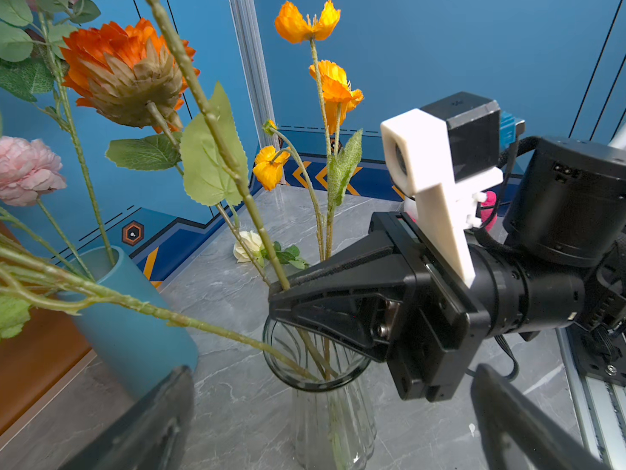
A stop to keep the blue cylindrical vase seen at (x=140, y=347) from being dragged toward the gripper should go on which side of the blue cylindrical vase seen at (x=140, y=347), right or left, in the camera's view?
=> Right.
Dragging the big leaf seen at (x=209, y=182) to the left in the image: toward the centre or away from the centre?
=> Away from the centre.
